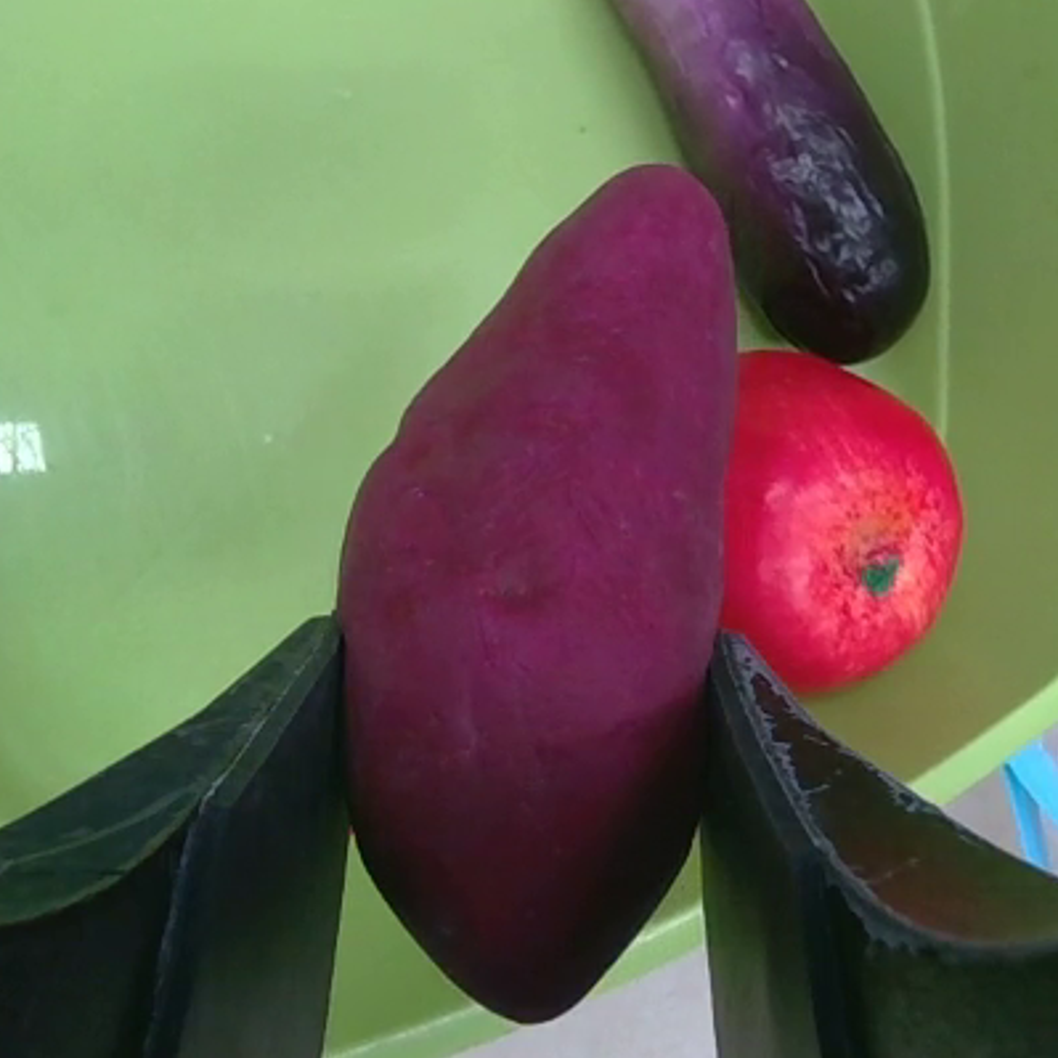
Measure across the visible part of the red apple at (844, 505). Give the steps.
True span ≈ 6.5 cm
Edge pixels: (835, 684), (852, 372)
Span in the image = sqrt((852 - 835)^2 + (684 - 372)^2) = 312 px
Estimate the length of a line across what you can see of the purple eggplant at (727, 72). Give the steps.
True span ≈ 3.9 cm
Edge pixels: (665, 102), (820, 28)
Span in the image = sqrt((820 - 665)^2 + (102 - 28)^2) = 172 px
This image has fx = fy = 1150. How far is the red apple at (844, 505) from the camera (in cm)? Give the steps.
Depth = focal length * true span / span in the image = 1150 * 6.5 / 312 = 24.0 cm
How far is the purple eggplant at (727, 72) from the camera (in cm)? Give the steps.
Depth = focal length * true span / span in the image = 1150 * 3.9 / 172 = 26.1 cm
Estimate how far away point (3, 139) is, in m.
0.240
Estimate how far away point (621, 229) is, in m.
0.158
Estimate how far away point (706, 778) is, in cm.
12.8
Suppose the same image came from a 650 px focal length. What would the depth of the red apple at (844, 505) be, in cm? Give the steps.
Depth = focal length * true span / span in the image = 650 * 6.5 / 312 = 13.5 cm
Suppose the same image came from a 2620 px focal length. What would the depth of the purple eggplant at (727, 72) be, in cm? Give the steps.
Depth = focal length * true span / span in the image = 2620 * 3.9 / 172 = 59.4 cm
